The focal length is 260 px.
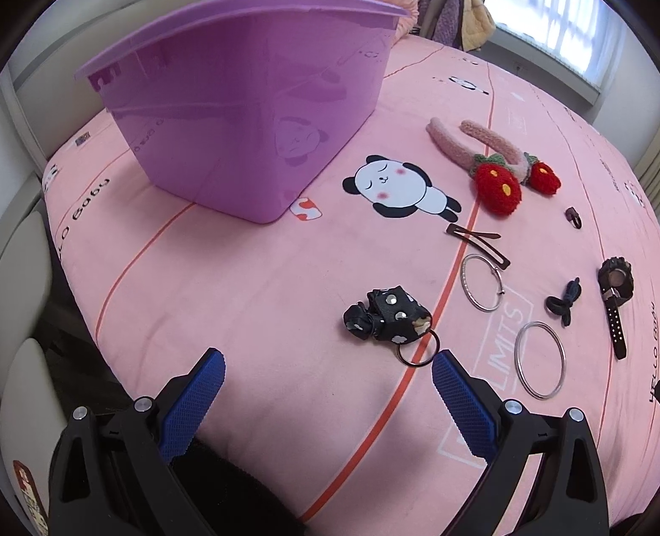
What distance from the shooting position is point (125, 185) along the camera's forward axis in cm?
25.6

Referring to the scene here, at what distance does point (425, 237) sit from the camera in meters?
0.221

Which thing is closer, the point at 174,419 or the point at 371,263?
the point at 174,419

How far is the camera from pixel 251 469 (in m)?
0.124

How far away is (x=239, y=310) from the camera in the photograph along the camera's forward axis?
0.180 m

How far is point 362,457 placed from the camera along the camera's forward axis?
130mm

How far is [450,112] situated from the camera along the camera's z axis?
385 mm

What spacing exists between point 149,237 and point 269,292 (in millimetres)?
145

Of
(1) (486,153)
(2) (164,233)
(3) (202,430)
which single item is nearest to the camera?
(3) (202,430)

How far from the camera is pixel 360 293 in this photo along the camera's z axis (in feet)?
0.627

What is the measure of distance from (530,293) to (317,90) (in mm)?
255

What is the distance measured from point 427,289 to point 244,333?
142mm

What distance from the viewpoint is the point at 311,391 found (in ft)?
0.501

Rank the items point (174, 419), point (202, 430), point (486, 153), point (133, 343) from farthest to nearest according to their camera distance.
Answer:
point (486, 153)
point (133, 343)
point (202, 430)
point (174, 419)

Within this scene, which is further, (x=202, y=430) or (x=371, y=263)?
(x=371, y=263)

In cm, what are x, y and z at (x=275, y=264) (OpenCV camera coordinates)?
(-4.3, -0.3, 20.2)

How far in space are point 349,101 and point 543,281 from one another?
10.69 inches

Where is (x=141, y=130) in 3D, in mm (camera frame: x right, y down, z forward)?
(-166, -124, 160)

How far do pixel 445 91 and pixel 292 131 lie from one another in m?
0.524

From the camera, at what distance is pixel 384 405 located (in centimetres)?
14.8

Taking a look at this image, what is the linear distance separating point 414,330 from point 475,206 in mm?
177

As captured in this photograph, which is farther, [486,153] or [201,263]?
[486,153]

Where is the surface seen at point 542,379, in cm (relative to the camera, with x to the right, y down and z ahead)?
(18.4, 9.4, 15.1)
